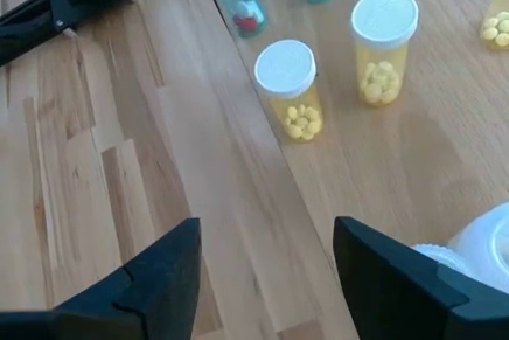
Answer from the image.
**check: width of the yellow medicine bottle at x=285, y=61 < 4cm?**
yes

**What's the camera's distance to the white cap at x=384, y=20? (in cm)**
15.6cm

